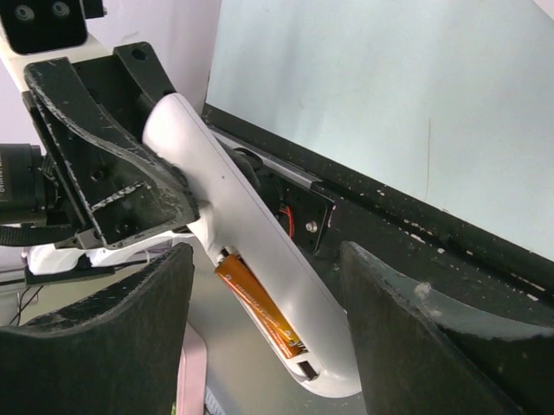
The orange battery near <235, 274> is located 1.5 centimeters from the end effector's fingertips.
